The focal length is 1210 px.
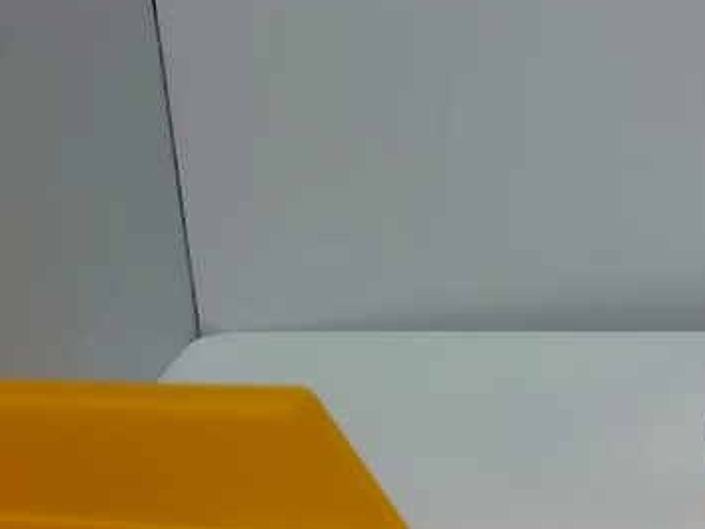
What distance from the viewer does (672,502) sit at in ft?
1.989

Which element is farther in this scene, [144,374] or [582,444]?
[144,374]

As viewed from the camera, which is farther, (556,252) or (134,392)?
(556,252)

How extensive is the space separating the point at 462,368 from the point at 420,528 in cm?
19.4

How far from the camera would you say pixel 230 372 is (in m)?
0.810

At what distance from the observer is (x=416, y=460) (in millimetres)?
668

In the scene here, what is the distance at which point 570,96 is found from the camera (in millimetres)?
799

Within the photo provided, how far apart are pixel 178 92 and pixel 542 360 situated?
302 mm

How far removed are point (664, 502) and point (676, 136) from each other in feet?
0.920

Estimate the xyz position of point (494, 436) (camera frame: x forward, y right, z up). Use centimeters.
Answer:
(68.6, 7.8, -9.5)

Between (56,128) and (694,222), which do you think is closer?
(56,128)

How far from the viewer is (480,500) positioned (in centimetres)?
62.3

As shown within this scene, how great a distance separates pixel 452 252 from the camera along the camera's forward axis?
2.766ft

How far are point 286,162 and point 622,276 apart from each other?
0.237 metres

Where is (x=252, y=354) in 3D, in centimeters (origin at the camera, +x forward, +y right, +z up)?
(83.9, -6.9, -6.2)

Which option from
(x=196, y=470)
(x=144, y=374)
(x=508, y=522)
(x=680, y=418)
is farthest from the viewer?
(x=144, y=374)

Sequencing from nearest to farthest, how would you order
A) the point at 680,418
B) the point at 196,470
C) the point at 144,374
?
the point at 196,470 → the point at 680,418 → the point at 144,374

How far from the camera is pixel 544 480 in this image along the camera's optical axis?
63.5cm

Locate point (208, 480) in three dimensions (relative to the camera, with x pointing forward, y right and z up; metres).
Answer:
(0.489, -0.058, -0.087)

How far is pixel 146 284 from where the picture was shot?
792 millimetres

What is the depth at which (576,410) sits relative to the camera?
71.0cm

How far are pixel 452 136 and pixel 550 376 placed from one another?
173 millimetres

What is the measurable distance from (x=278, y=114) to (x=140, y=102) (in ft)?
0.319
